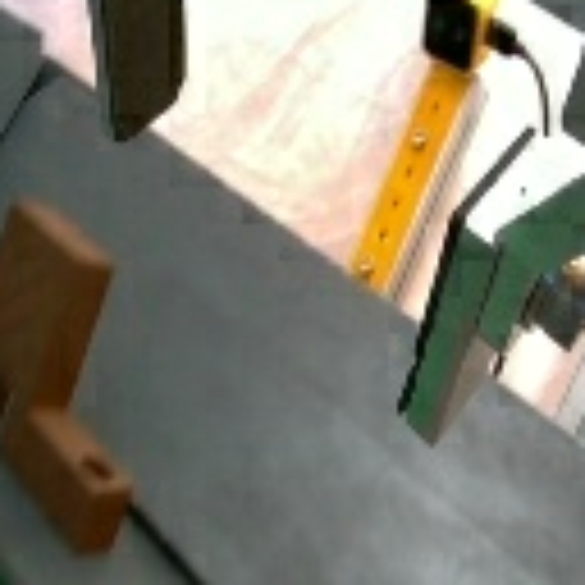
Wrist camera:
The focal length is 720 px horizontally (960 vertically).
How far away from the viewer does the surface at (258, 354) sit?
I'd say 47.0 centimeters.
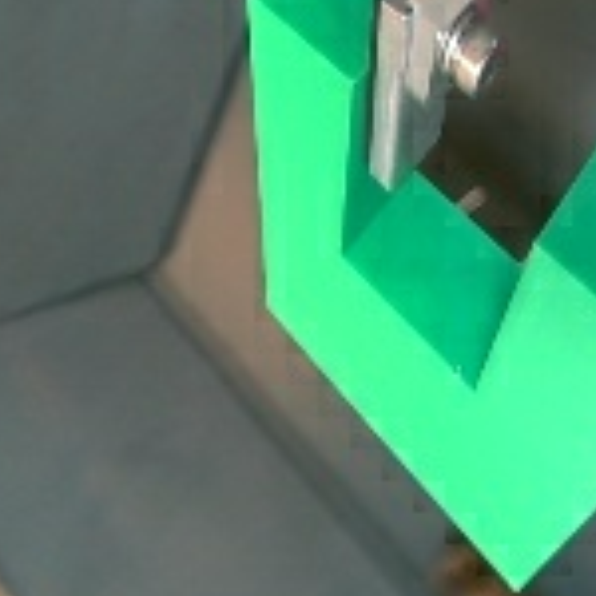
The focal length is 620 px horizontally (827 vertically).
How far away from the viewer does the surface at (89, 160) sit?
I'd say 48.8 centimeters.
